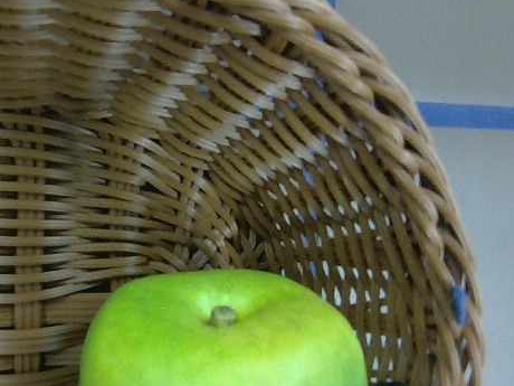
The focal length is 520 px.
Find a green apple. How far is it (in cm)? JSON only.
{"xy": [219, 373], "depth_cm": 12.2}
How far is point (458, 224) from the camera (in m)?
0.141
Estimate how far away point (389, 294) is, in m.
0.157
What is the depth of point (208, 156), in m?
0.170
